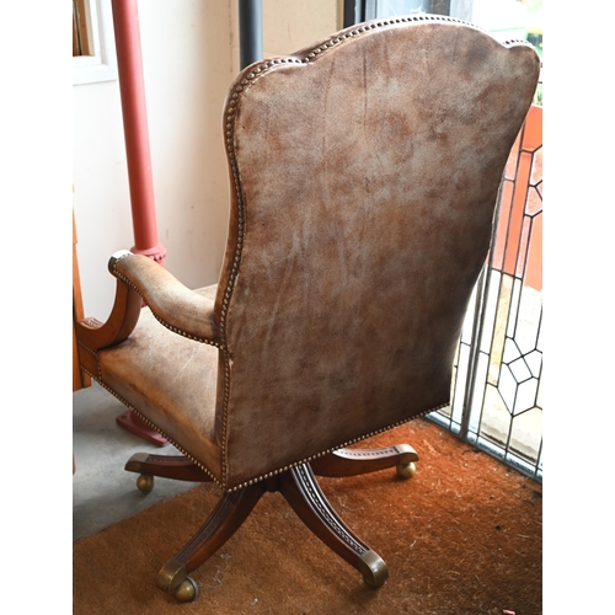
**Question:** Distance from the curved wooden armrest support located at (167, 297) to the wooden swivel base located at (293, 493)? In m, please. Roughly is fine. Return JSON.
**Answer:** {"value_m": 0.6}

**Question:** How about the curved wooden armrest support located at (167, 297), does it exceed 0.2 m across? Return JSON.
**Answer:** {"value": false}

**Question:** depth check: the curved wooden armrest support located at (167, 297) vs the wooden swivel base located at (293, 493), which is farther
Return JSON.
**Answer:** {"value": "wooden swivel base"}

